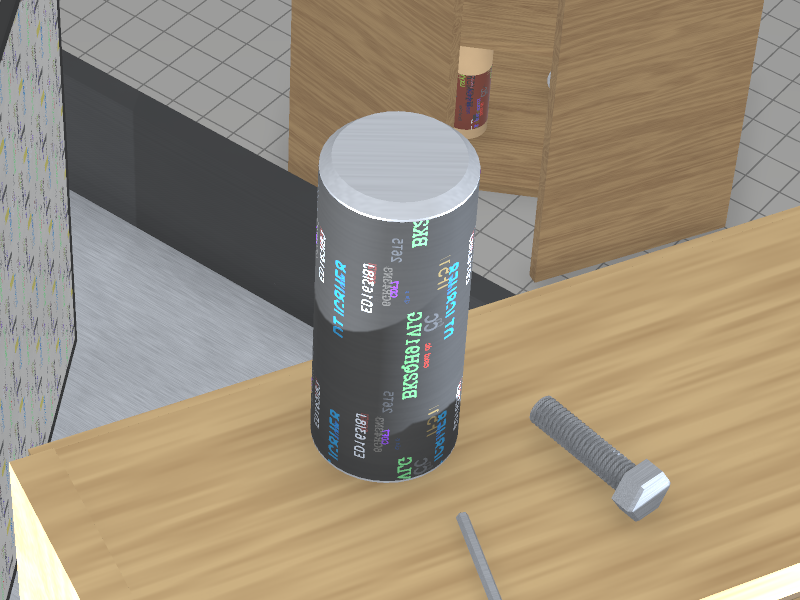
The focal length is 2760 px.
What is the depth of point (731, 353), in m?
1.034
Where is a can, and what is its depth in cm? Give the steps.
Position in the image: (392, 294)
Edges: (314, 291), (468, 302)
Size in pixels = sqrt((468 - 314)^2 + (302 - 291)^2) = 154 px
Physical size ≈ 5.2 cm
Depth = focal length * physical size / size in pixels = 2760 * 5.2 / 154 = 93.2 cm
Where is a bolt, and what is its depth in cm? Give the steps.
Position in the image: (603, 459)
Edges: (537, 403), (658, 504)
Size in pixels = sqrt((658 - 537)^2 + (504 - 403)^2) = 158 px
Physical size ≈ 5.8 cm
Depth = focal length * physical size / size in pixels = 2760 * 5.8 / 158 = 101.3 cm
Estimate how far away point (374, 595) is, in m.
0.942
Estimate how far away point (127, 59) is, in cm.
347.7
